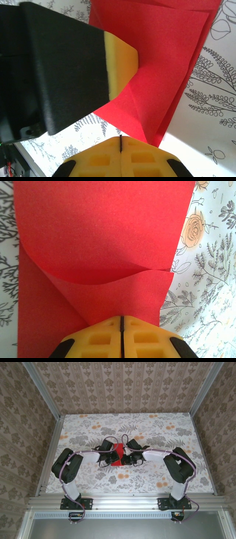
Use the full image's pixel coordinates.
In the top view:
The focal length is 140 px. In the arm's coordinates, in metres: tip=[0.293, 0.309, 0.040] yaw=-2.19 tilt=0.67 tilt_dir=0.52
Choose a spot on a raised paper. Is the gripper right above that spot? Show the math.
Raised paper: at (162, 55)
Spot straight below the gripper: (140, 127)
Error right in the picture: about 0.017 m
Error up in the picture: about 0.056 m
Picture right, in the arm's axes = (cos(yaw), sin(yaw)) = (cos(-2.19), sin(-2.19)) = (-0.580, -0.814)
Picture up, in the arm's axes = (-sin(yaw), cos(yaw)) = (0.814, -0.580)
Move = error right * picture right + error up * picture up = 0.017 * (-0.580, -0.814) + 0.056 * (0.814, -0.580) = (0.036, -0.046) m
New position = tip + move = (0.293, 0.309) + (0.036, -0.046) = (0.329, 0.263) m
Length of the move = sqrt(0.036^2 + (-0.046)^2) = 0.058 m
Lined up (within 0.02 m)? 0.058 >= 0.02, so no
